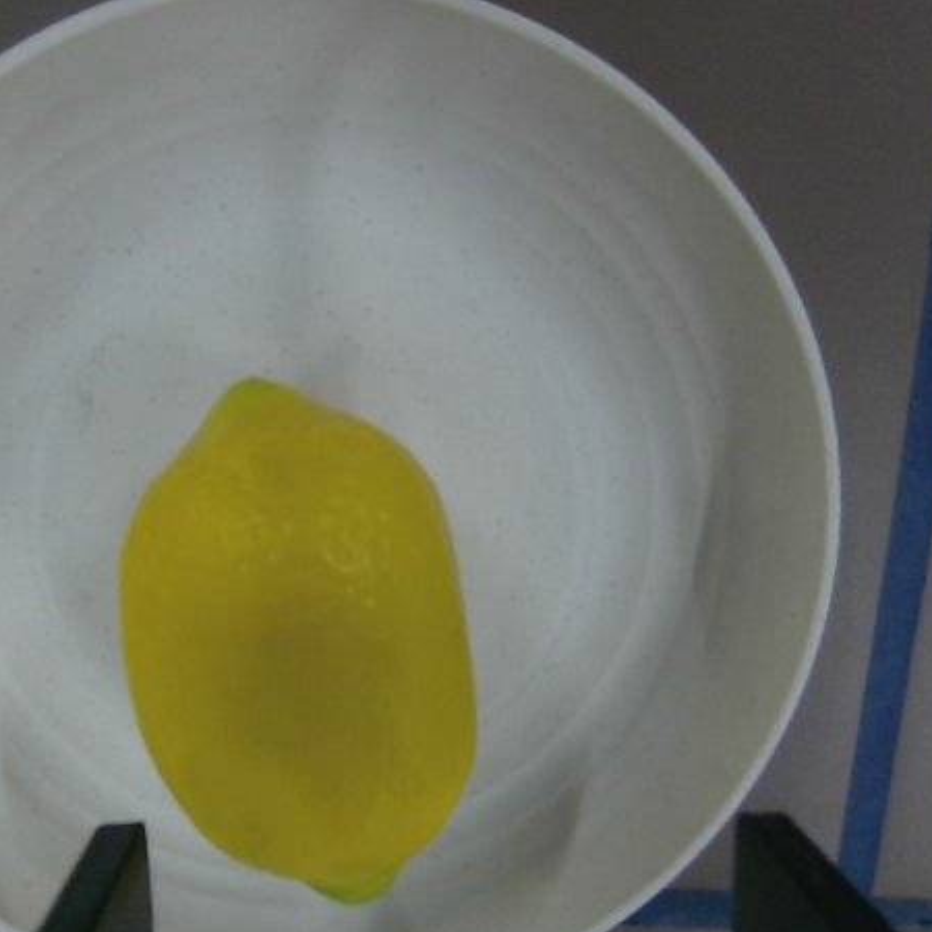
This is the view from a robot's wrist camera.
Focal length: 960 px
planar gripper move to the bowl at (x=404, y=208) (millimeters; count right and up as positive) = (-4, 110)
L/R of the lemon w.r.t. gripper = left
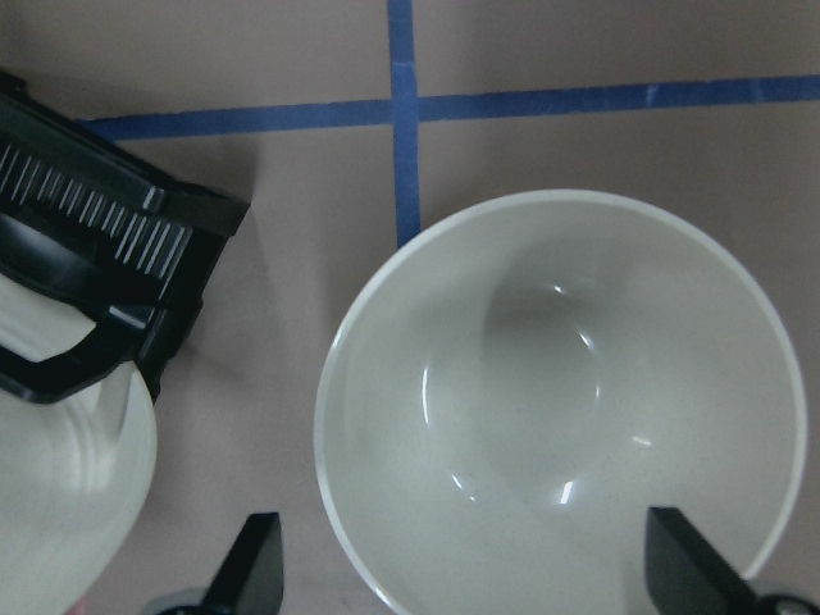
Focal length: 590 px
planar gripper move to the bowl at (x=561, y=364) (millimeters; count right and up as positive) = (49, 24)
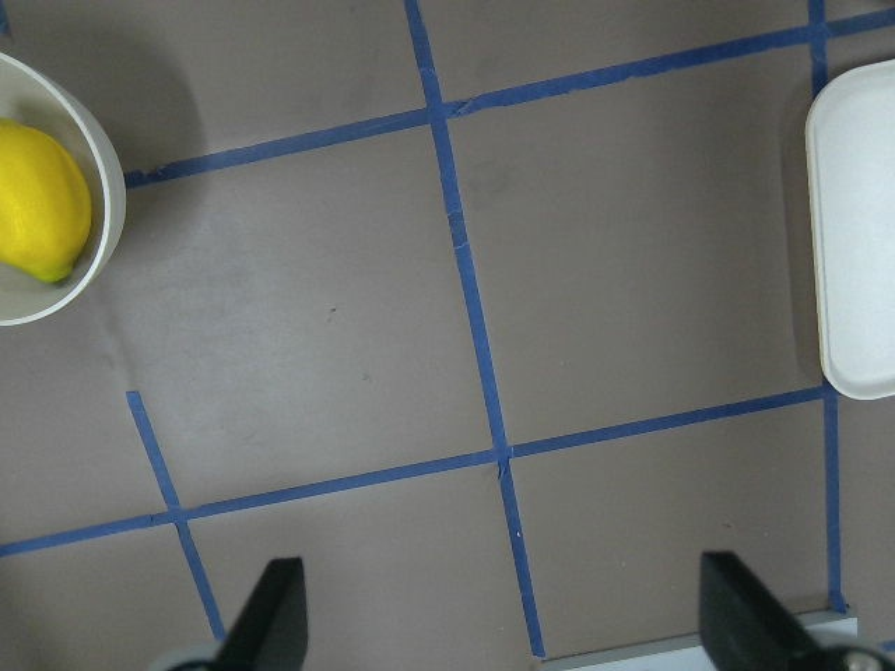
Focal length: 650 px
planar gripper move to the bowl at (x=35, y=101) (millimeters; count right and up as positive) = (-270, 175)
